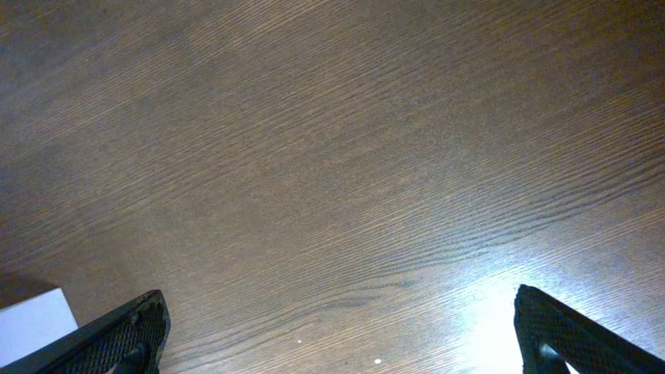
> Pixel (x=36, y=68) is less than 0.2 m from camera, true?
no
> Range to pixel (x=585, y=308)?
31.2 cm
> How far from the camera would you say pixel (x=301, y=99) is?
31.7 cm
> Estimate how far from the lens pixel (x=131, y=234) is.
33.7 cm
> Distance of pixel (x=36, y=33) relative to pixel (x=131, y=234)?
21.8 cm
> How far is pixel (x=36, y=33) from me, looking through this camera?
33.0 cm
